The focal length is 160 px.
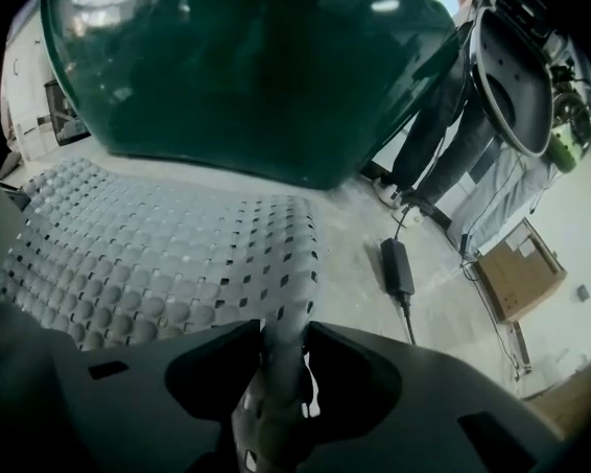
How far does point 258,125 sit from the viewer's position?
0.836 ft

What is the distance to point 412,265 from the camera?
1.221 ft

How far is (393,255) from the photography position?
27.0 centimetres

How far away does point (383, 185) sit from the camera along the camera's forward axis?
607 millimetres

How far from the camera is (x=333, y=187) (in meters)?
0.425

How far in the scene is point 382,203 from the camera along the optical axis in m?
0.607

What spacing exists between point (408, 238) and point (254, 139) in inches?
21.56

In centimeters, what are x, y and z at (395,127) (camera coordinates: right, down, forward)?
(23.0, -25.1, 29.3)

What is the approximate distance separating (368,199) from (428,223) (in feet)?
1.873

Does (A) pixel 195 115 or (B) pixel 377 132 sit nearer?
(A) pixel 195 115

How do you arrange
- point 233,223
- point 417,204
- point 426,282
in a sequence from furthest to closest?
point 417,204 > point 426,282 > point 233,223

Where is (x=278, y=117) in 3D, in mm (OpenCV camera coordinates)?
(-29, -217, 248)

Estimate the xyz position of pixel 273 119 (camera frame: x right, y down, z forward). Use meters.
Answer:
(-0.038, -0.214, 0.250)

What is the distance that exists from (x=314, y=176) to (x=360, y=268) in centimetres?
23.6

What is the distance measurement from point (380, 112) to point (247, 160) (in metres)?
0.290

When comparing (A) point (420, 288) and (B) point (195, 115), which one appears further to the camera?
(A) point (420, 288)

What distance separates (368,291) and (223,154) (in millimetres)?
377

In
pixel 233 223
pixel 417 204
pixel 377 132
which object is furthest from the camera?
pixel 417 204

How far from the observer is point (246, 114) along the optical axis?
9.20 inches

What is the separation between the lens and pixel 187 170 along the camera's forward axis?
11.31 inches

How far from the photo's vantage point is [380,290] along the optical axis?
0.815ft

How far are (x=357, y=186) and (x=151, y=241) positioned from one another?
663 mm

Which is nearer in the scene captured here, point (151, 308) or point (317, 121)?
point (151, 308)
